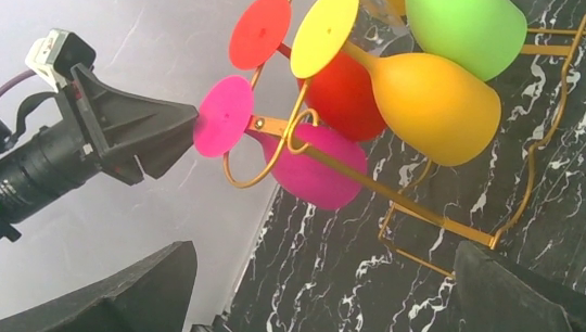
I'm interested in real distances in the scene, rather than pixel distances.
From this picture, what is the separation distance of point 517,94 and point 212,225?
1.825 ft

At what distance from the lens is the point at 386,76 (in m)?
0.365

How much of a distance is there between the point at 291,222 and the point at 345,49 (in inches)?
19.65

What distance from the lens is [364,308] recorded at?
0.643m

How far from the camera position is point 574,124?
524 millimetres

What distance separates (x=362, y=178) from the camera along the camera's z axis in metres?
0.455

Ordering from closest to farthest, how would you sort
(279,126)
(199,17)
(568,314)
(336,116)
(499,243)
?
(568,314) → (279,126) → (336,116) → (499,243) → (199,17)

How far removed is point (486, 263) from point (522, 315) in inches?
0.93

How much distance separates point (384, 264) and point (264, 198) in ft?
1.019

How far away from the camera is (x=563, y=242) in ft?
1.600

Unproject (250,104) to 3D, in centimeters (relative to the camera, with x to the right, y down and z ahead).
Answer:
(-3.4, -5.0, 39.3)

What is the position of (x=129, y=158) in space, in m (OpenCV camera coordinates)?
(-0.142, -0.006, 0.426)

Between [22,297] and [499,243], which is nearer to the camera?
[499,243]

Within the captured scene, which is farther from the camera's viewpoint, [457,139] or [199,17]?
[199,17]

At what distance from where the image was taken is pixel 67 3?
0.669m

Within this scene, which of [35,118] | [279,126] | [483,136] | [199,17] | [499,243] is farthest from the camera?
[199,17]

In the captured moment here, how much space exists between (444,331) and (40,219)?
58.2cm

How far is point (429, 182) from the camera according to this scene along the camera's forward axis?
0.638 meters

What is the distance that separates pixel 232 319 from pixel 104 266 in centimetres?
23.5

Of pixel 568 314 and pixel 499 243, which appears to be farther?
pixel 499 243

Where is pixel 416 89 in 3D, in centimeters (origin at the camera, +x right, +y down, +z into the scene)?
(9.6, -5.9, 36.0)

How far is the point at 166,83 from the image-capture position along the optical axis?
77.0 cm

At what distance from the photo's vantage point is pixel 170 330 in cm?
12.7
